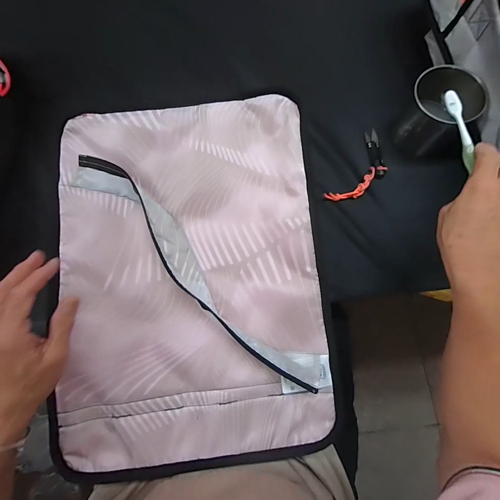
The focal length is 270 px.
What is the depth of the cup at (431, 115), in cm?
43.8
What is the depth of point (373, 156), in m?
0.449
